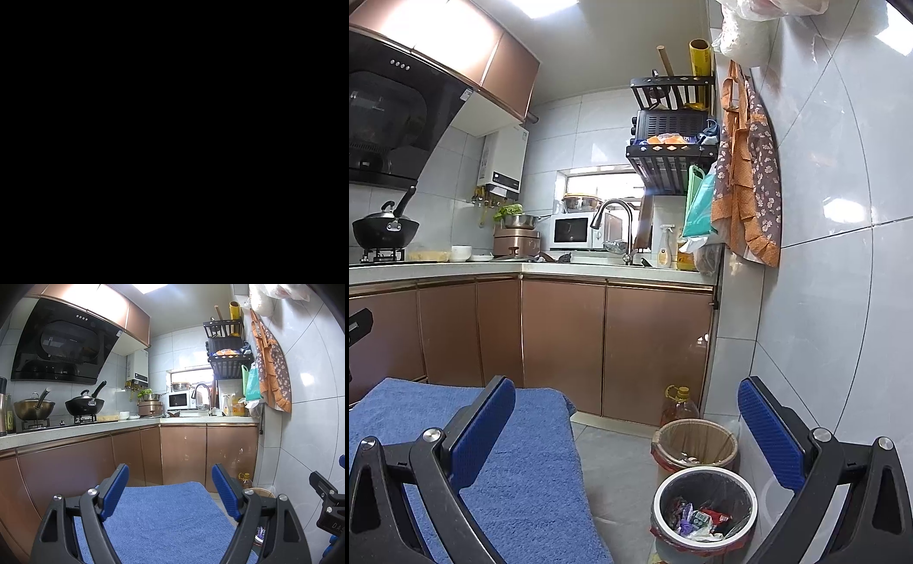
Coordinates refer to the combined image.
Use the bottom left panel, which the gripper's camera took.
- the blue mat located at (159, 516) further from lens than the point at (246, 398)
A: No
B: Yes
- A: No
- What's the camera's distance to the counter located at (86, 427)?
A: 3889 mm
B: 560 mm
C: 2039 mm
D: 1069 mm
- B: 560 mm
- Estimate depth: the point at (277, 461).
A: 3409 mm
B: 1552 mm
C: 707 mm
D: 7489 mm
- C: 707 mm
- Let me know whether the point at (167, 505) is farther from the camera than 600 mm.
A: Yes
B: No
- B: No
